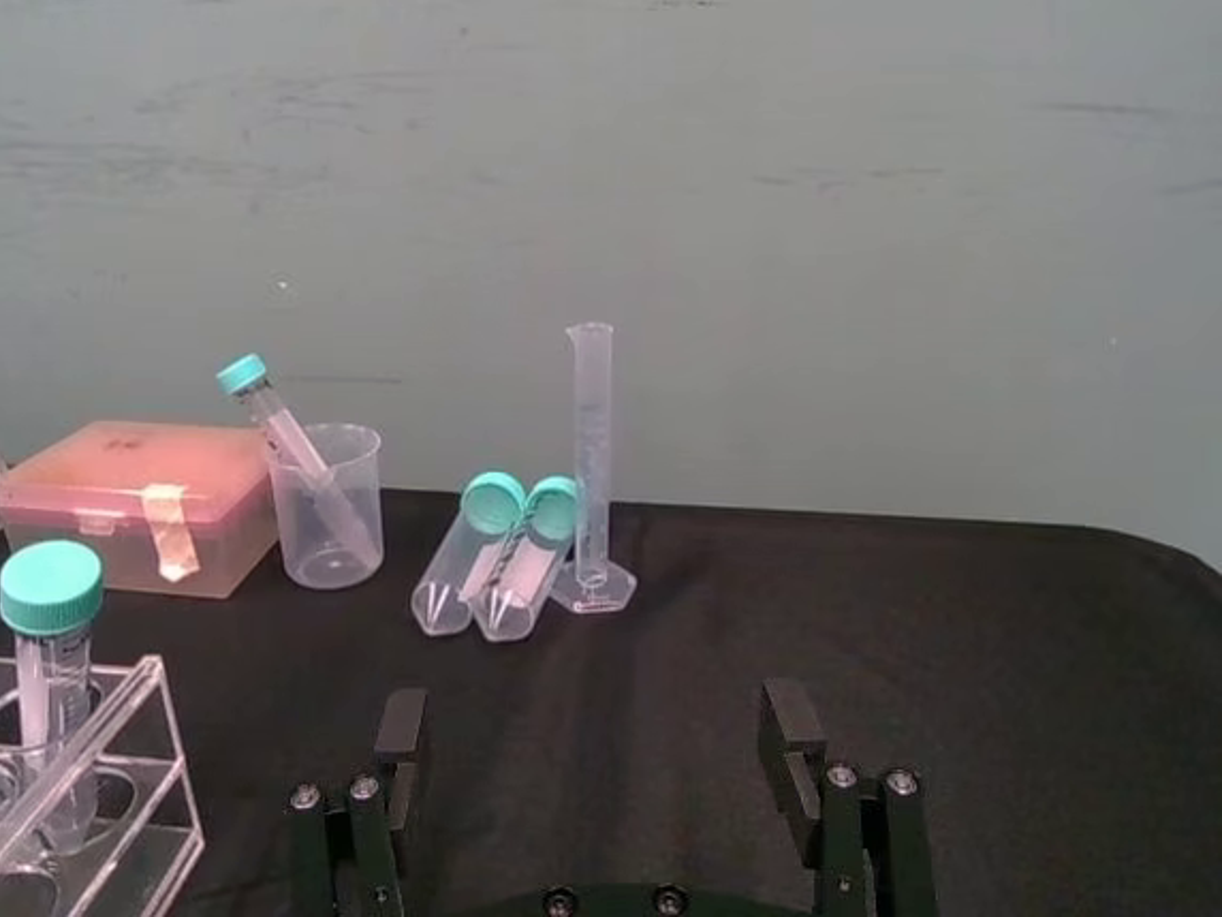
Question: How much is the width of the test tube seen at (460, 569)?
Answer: Maybe 2.7 centimeters.

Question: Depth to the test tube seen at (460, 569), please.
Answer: Approximately 40.2 centimeters.

